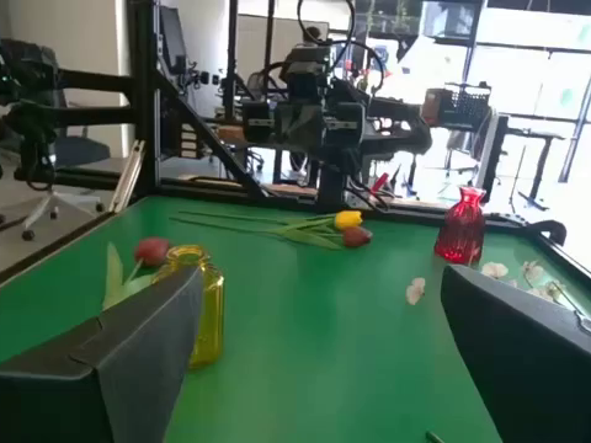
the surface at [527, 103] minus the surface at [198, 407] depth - 3.99 m
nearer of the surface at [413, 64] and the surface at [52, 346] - the surface at [52, 346]
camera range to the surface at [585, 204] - 4.21 m
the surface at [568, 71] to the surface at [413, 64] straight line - 1.63 m
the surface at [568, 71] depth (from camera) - 4.16 m
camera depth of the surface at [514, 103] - 4.30 m
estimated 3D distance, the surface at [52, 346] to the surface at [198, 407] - 0.26 m
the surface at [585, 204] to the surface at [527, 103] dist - 1.24 m
